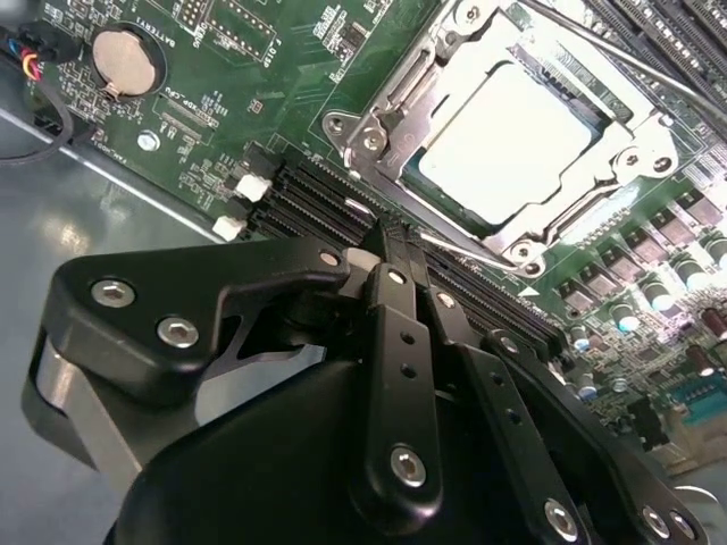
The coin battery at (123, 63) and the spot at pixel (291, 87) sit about 53mm from each other.
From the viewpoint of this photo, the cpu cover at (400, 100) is 139mm away.
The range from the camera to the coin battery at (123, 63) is 142mm.
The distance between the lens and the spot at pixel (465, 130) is 141mm.
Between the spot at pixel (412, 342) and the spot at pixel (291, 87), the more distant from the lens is the spot at pixel (291, 87).
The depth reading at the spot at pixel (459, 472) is 74mm.
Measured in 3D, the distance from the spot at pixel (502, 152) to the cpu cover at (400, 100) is 36mm.
